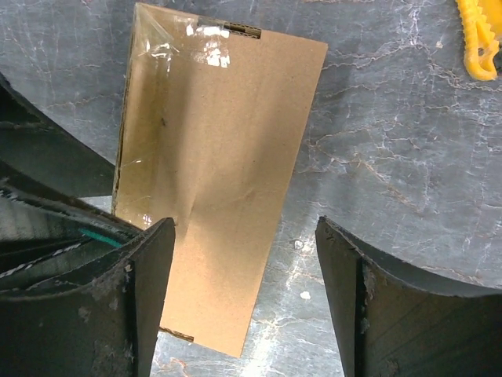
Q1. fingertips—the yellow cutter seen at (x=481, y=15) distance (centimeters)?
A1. About 16.0 centimeters

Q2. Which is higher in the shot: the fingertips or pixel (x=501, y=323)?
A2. The fingertips

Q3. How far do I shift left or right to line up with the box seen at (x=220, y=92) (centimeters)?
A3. Left by 1.1 centimeters

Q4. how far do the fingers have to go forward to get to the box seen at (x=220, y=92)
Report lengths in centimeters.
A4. About 4.8 centimeters

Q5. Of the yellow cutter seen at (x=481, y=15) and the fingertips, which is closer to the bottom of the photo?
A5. The fingertips

